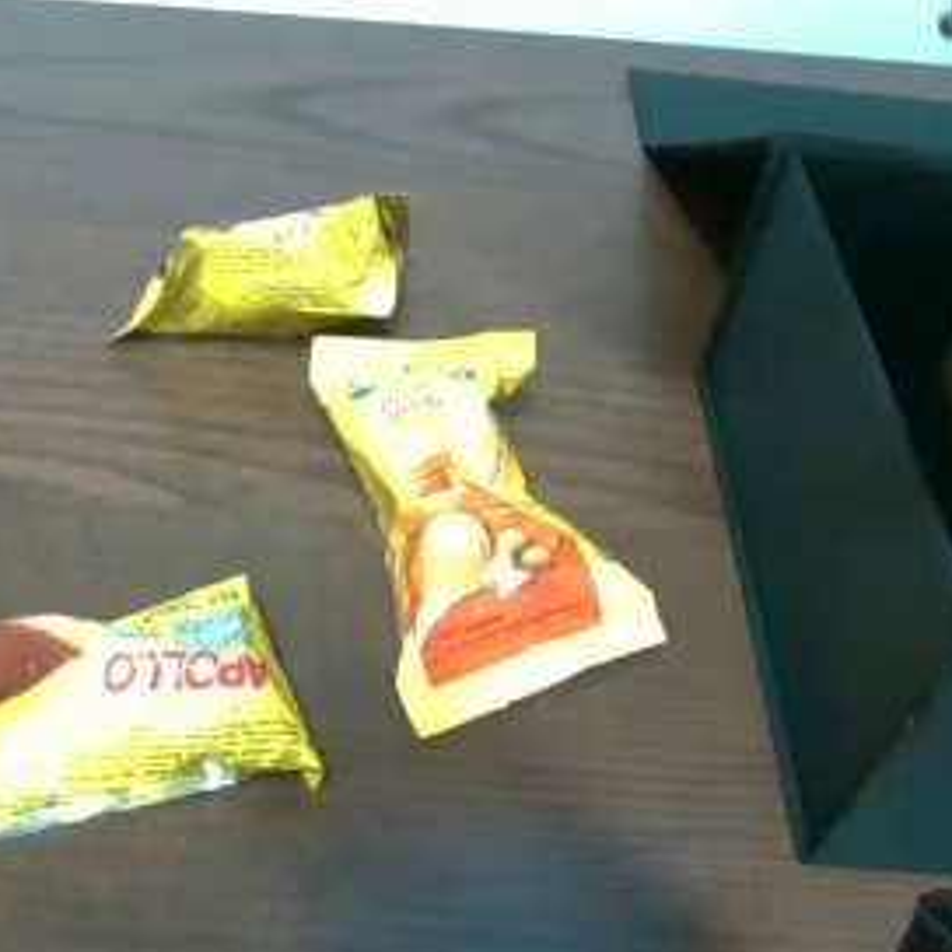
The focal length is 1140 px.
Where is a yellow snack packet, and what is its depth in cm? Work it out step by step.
Position in the image: (295, 274)
Edges: (142, 300), (403, 251)
Span in the image = sqrt((403 - 142)**2 + (300 - 251)**2) = 266 px
Real span ~ 8.6 cm
Depth = focal length * real span / span in the image = 1140 * 8.6 / 266 = 36.9 cm
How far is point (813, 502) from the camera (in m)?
0.270
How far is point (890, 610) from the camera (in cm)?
22.4
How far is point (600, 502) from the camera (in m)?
0.330
